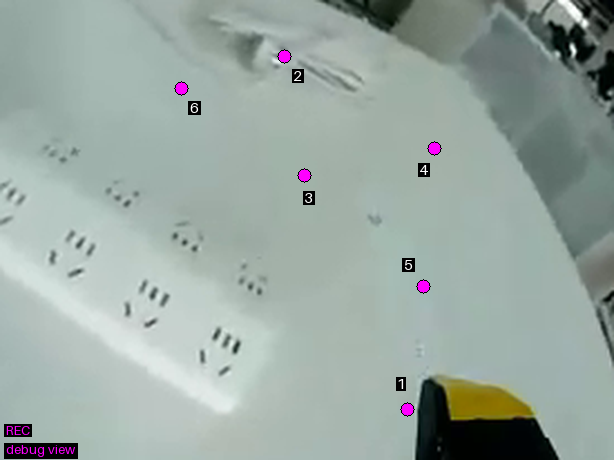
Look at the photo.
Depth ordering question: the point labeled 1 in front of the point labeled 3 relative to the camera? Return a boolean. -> True
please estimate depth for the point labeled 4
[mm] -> ~627 mm
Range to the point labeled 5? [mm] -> ~423 mm
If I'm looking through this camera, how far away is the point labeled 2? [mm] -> ~473 mm
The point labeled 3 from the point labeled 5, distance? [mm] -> ~148 mm
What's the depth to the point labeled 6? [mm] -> ~384 mm
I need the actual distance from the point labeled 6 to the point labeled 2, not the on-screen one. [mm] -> ~137 mm
